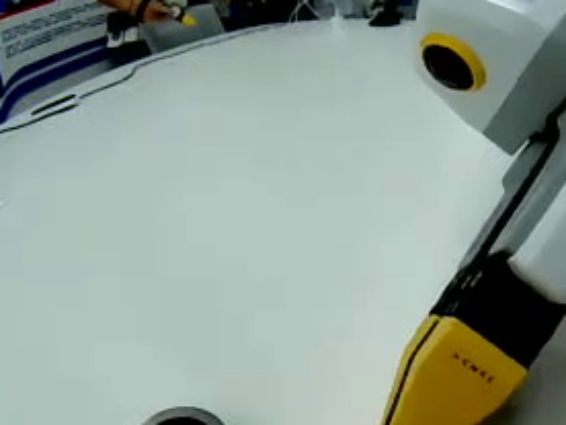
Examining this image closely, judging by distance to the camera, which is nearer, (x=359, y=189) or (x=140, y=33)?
(x=359, y=189)

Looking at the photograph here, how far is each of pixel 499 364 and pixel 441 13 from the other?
0.117 m

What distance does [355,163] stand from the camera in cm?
35.7

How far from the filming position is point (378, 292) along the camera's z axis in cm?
21.6

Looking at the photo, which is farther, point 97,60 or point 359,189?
point 97,60

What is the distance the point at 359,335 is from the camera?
192 millimetres

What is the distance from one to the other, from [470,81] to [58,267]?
285 millimetres

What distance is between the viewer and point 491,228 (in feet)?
0.520

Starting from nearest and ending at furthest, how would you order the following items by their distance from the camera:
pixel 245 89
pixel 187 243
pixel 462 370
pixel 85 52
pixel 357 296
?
pixel 462 370 < pixel 357 296 < pixel 187 243 < pixel 245 89 < pixel 85 52

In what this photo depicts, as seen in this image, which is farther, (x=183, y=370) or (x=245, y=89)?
(x=245, y=89)

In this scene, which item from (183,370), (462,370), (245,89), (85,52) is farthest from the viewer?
(85,52)

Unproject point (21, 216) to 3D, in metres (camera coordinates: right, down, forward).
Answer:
(-0.266, -0.008, 0.385)

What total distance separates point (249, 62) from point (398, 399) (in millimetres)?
837

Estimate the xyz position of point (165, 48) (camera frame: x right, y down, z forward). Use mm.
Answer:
(-445, -607, 1482)

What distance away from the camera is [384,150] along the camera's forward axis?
37.2cm

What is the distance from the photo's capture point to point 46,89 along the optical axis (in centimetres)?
215.0

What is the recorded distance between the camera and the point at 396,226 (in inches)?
10.50

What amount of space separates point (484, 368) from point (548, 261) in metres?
0.034

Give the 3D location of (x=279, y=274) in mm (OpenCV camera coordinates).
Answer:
(-2, 34, 241)

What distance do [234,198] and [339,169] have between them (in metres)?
0.087

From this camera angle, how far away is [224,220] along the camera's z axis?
11.86 inches

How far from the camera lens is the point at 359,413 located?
15.6cm

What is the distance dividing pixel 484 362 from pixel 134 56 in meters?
1.670
